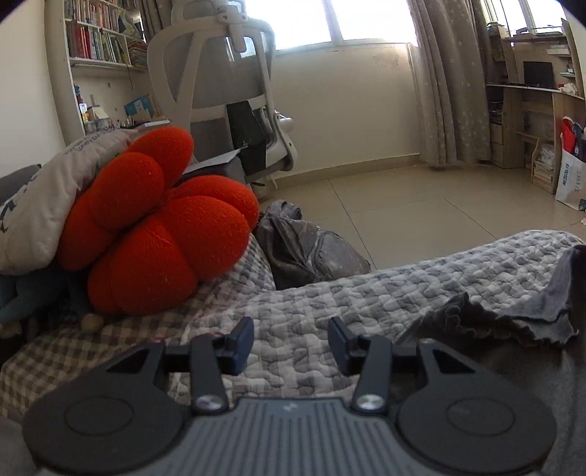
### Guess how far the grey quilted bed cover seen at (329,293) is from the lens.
around 33.3 centimetres

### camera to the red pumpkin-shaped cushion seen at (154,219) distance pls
around 39.2 centimetres

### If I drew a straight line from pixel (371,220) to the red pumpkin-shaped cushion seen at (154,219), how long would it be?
around 116.3 centimetres

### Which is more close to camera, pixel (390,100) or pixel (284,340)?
pixel (284,340)

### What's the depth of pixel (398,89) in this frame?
around 173.7 centimetres

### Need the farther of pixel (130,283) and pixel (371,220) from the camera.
pixel (371,220)

